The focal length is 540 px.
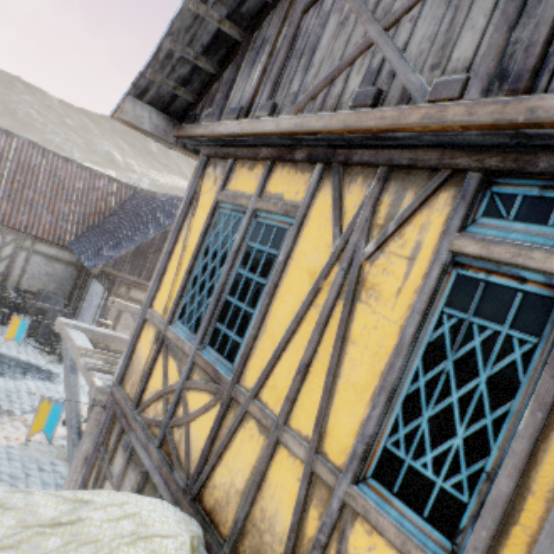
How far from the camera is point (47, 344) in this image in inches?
653

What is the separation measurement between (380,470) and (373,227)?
146 cm

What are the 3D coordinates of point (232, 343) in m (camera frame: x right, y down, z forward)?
(-0.35, 0.54, 4.28)

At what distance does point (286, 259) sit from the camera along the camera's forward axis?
4.00 m

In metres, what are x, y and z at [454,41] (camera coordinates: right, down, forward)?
(0.95, -1.25, 2.94)

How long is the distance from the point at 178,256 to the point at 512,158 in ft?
12.6

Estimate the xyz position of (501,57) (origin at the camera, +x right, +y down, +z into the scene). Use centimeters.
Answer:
(107, -103, 261)

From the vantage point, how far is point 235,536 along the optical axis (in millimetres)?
3396

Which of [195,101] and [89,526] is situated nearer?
[89,526]

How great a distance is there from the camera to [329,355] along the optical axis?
3.30m

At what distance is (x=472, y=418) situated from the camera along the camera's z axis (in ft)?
7.79

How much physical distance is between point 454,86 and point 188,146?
4.06 meters

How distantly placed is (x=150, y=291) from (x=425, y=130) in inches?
156

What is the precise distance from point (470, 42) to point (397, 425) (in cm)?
200

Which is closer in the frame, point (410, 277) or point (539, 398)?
point (539, 398)

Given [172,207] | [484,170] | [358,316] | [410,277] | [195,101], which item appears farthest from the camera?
[172,207]

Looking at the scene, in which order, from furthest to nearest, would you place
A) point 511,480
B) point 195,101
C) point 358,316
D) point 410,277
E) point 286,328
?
point 195,101, point 286,328, point 358,316, point 410,277, point 511,480

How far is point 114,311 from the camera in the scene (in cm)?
1680

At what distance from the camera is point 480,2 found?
9.41 feet

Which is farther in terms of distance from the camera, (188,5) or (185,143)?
(185,143)

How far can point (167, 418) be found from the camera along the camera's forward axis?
185 inches

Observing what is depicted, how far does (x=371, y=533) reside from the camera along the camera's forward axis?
2601mm

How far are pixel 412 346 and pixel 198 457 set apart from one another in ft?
6.89
